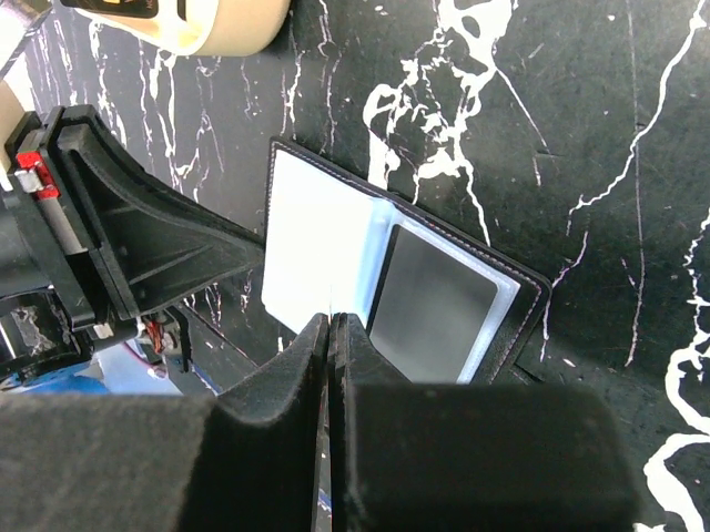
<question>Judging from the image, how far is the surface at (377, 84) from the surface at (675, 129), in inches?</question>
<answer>Roughly 4.3 inches.</answer>
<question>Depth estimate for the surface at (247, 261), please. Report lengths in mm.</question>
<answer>Roughly 261 millimetres.</answer>
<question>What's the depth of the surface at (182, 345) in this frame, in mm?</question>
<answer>Roughly 424 millimetres.</answer>
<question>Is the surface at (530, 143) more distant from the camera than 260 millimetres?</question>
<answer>Nope.</answer>
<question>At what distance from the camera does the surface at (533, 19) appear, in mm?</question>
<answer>Roughly 136 millimetres.</answer>
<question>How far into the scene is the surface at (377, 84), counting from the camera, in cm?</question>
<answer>Roughly 18.3 centimetres.</answer>
